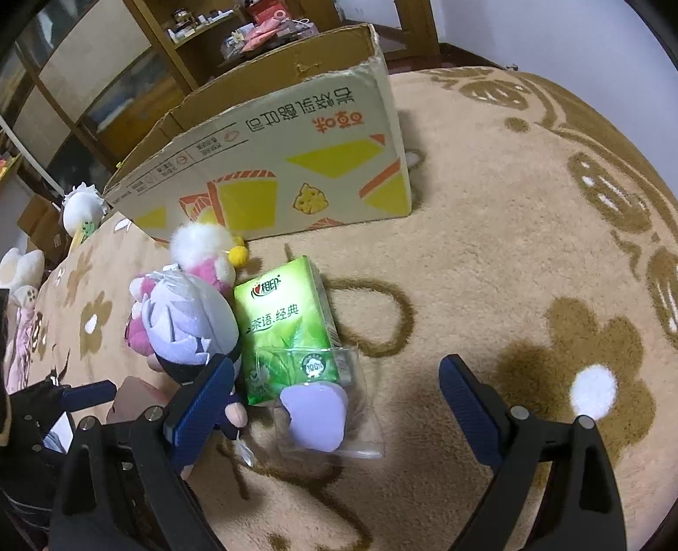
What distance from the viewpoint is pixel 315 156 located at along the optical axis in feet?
0.454

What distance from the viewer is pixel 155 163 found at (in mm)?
136

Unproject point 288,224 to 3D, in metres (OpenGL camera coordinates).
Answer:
(-0.037, 0.038, -0.195)

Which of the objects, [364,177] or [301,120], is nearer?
[301,120]

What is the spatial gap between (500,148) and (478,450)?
0.717ft

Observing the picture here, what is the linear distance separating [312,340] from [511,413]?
9.4 cm

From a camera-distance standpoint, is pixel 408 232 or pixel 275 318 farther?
pixel 408 232

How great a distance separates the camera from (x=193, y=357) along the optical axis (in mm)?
104

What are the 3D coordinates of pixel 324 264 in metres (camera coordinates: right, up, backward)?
(-0.010, 0.008, -0.182)

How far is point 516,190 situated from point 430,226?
0.076 meters

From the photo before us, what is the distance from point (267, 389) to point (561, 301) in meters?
0.172

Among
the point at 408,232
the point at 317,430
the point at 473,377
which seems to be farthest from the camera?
the point at 408,232

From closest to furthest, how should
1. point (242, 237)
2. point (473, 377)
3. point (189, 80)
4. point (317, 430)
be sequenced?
point (473, 377) → point (317, 430) → point (242, 237) → point (189, 80)

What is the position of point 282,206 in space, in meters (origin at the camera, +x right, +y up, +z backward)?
(-0.039, 0.047, -0.178)

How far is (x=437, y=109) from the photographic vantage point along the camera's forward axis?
230 mm

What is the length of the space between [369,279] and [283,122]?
10.3 cm

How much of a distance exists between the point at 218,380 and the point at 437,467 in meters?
0.114

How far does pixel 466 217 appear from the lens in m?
0.162

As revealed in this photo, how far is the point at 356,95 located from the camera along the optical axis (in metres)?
0.103

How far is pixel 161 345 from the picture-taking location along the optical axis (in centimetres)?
10.5

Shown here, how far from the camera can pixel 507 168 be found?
0.168m

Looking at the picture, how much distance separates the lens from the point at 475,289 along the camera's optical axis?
5.52 inches

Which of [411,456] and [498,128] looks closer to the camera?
[411,456]
